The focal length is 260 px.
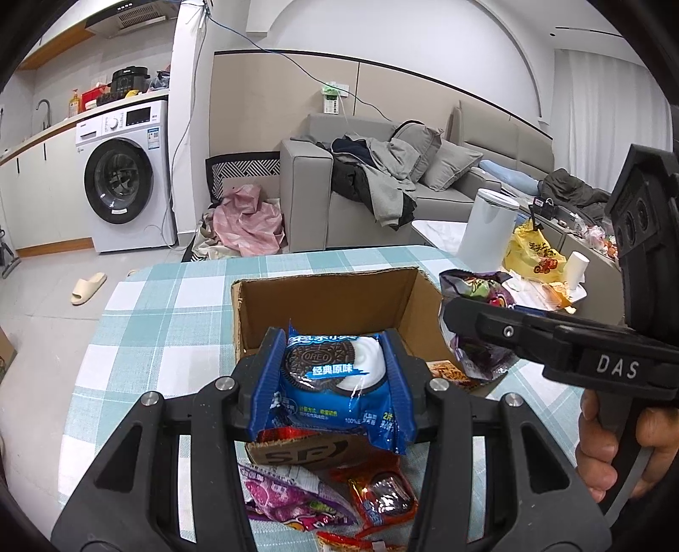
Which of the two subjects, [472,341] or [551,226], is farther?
[551,226]

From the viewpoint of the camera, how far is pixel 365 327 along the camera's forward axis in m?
0.31

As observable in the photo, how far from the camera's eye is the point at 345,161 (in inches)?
49.44

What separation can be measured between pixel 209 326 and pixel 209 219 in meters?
1.34

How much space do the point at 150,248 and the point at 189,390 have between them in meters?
1.45

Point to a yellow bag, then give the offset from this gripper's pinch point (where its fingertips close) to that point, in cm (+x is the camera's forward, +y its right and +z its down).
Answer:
(535, 255), offset (56.2, 69.2, -7.3)

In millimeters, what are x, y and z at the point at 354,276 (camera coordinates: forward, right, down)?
(275, 24, 10)

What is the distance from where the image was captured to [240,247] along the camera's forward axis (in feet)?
4.12

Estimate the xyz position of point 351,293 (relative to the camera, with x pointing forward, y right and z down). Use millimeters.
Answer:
(282, 20, 29)

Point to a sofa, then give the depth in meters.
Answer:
[314,200], 1.210 meters

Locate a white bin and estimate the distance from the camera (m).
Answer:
[488, 229], 0.650 m

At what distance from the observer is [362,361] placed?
104 mm

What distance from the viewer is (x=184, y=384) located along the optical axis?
246 millimetres

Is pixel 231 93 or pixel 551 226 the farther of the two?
pixel 231 93

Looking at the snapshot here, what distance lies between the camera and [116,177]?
104.8cm

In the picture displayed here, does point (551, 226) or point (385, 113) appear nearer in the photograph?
point (551, 226)

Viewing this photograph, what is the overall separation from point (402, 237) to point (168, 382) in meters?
1.30

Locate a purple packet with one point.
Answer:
[293,501]

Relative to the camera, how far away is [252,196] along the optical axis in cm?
170.5

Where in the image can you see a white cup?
(577, 268)

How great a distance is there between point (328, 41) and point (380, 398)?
2.08 meters

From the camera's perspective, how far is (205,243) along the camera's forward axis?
4.292 ft

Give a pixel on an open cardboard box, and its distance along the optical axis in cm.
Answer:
(331, 297), 27.7 cm
